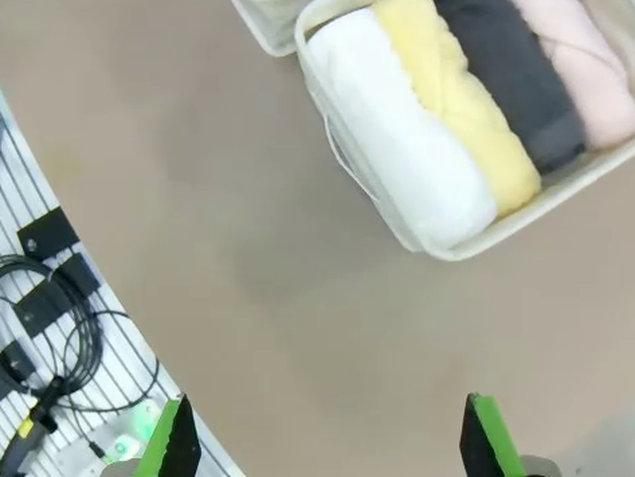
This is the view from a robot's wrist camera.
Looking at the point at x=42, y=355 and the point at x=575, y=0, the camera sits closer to the point at x=575, y=0.
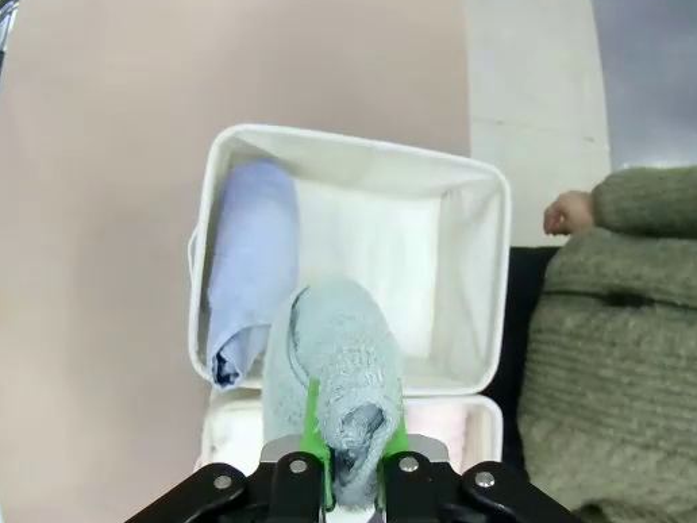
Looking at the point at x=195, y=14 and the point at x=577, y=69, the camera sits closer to the point at x=195, y=14.
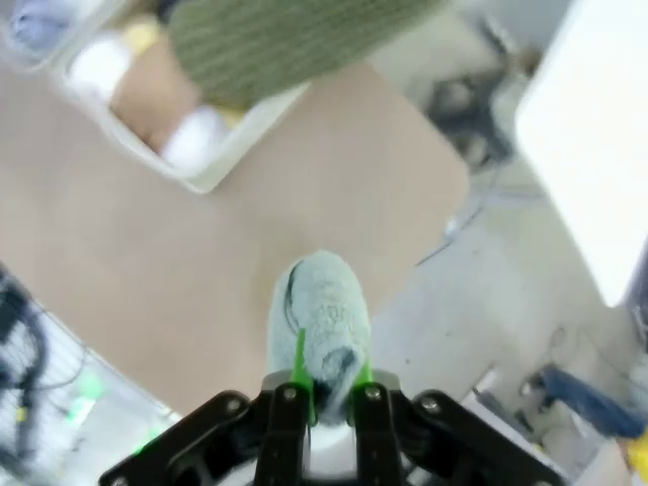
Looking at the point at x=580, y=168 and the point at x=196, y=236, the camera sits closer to the point at x=196, y=236.
